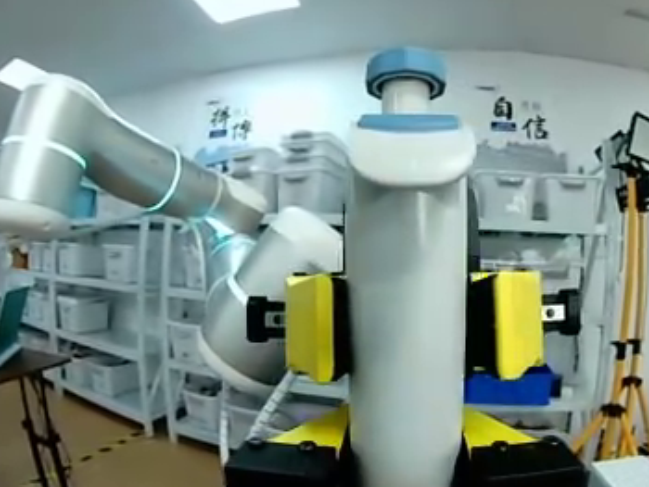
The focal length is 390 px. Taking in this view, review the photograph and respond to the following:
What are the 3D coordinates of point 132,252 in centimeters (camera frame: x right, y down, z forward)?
(-126.1, 4.2, 233.3)

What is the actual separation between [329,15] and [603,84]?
6.054 feet

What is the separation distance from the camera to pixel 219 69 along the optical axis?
9.379ft

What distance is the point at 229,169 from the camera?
2.11 metres

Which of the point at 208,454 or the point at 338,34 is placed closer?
the point at 208,454

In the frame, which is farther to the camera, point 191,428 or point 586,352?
point 191,428

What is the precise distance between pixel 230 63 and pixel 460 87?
1734 mm

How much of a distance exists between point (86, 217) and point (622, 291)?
3.79m

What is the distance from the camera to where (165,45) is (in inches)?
97.41

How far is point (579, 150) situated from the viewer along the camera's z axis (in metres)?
1.98

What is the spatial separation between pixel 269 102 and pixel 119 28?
51.49 inches

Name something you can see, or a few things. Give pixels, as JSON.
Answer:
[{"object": "pipette", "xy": [408, 204]}]

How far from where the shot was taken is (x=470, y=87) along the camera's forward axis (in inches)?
88.20

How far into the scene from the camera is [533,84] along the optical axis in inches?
83.11

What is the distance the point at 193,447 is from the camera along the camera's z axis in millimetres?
2065

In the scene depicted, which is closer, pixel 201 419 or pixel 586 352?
pixel 586 352

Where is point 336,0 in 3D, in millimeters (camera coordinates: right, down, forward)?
(-1, -1419, 1983)

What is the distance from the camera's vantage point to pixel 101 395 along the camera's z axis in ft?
7.84
